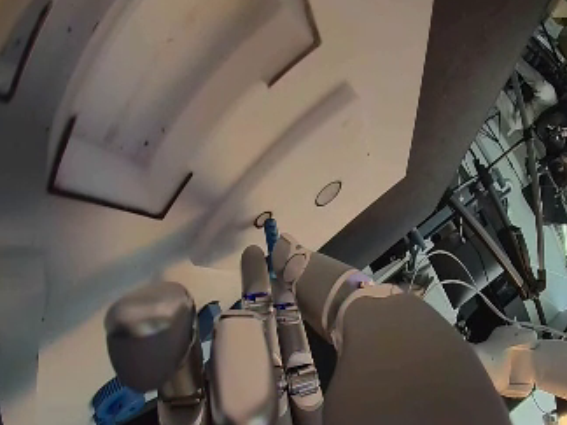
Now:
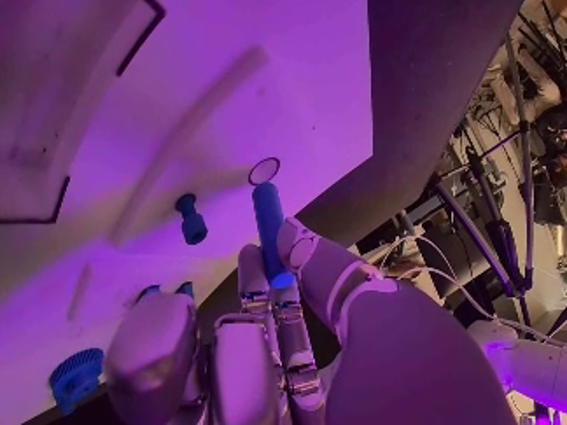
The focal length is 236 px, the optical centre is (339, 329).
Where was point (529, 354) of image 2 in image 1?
[549, 351]
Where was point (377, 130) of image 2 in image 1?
[411, 154]
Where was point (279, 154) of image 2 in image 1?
[342, 178]
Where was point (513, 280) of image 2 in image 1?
[527, 283]
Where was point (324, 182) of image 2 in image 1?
[365, 203]
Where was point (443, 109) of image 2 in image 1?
[463, 130]
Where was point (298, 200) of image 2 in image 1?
[341, 220]
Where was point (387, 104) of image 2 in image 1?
[423, 131]
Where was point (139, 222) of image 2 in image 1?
[218, 236]
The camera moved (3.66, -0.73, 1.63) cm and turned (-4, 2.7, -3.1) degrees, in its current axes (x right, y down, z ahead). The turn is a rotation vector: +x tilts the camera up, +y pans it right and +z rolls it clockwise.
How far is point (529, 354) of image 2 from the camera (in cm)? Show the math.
Same point in image 1: (549, 351)
Lens distortion: too large to triangulate
Depth by eye ≈ 35.7 cm
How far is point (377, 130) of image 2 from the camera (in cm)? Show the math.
Same point in image 1: (411, 154)
Lens distortion: too large to triangulate
Depth by eye ≈ 18.0 cm
